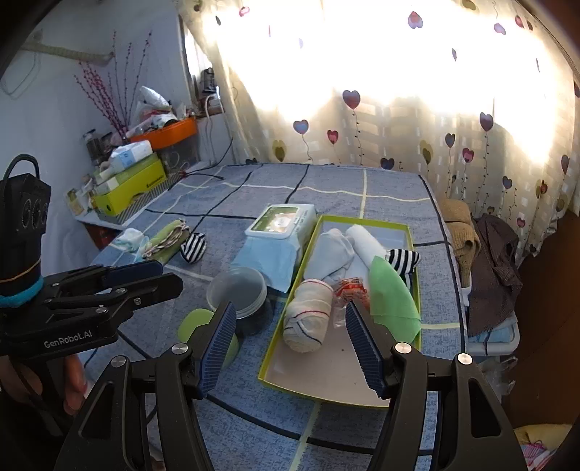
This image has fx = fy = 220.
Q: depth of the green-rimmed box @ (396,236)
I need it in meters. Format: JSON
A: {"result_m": 0.348}
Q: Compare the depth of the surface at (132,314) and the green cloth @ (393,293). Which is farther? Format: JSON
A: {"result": "green cloth @ (393,293)"}
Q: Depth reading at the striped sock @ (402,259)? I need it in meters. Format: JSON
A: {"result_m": 0.253}
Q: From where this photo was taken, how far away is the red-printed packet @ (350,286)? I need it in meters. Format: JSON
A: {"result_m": 0.255}
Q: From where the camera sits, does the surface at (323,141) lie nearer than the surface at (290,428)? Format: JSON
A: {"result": false}
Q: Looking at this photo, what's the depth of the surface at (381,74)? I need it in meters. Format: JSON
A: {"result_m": 0.465}
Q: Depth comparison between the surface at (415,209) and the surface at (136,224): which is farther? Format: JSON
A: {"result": "surface at (136,224)"}
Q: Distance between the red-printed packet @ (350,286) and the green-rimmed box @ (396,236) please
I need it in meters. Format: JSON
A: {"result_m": 0.156}
